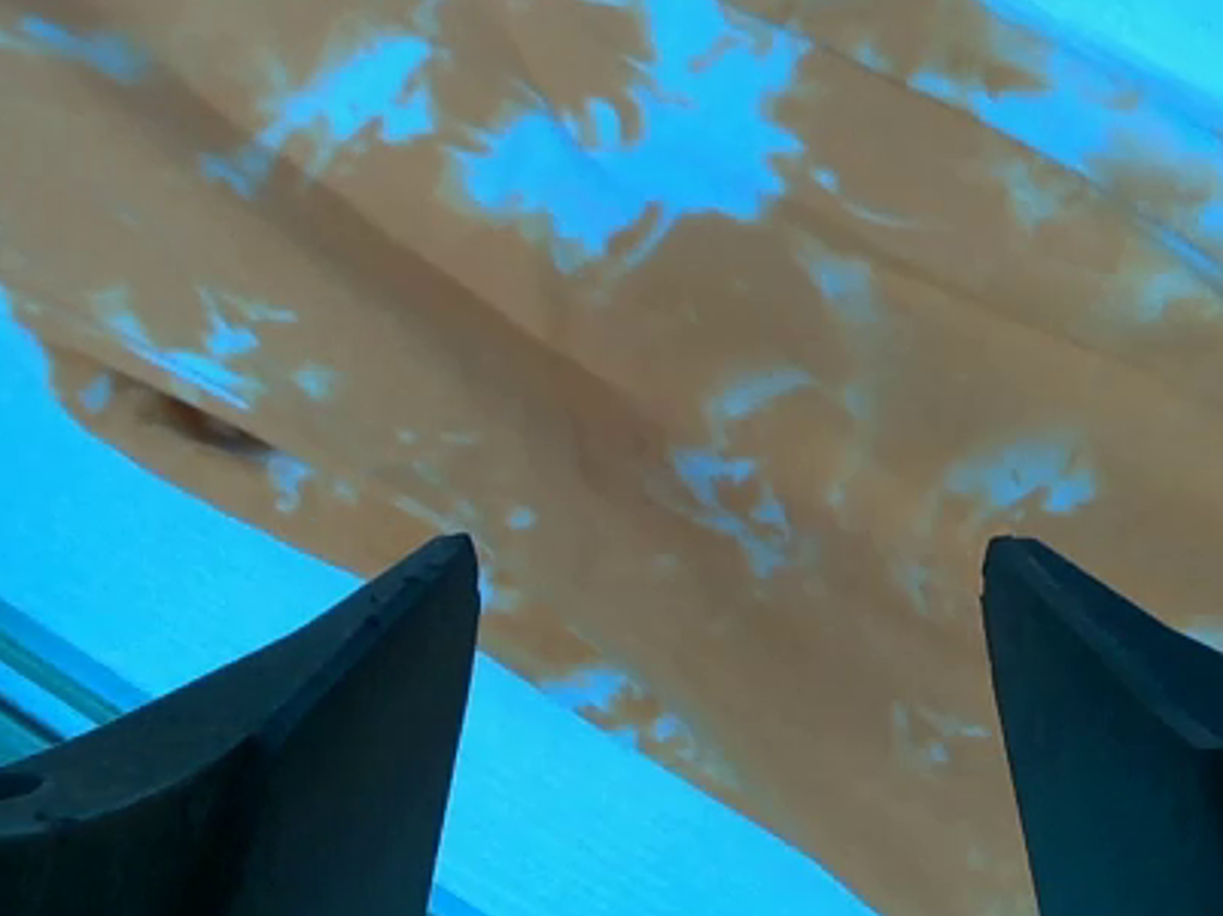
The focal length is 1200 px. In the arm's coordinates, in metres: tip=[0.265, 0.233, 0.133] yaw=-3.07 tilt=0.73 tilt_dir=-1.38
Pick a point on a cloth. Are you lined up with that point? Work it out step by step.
Cloth: pixel (756, 342)
Where the gripper would land if lowered straight down: (789, 411)
Offset right in the picture ≈ -0.008 m
Offset up in the picture ≈ 0.017 m
Picture right, in the arm's axes = (cos(yaw), sin(yaw)) = (cos(-3.07), sin(-3.07)) = (-0.997, -0.072)
Picture up, in the arm's axes = (-sin(yaw), cos(yaw)) = (0.072, -0.997)
Move = offset right × picture right + offset up × picture up = -0.008 × (-0.997, -0.072) + 0.017 × (0.072, -0.997) = (0.009, -0.016) m
Target = tip + move = (0.265, 0.233) + (0.009, -0.016) = (0.274, 0.217) m
Length of the move = √(0.009² + (-0.016)²) = 0.018 m
Lined up (within 0.02 m)? 0.018 < 0.02, so yes
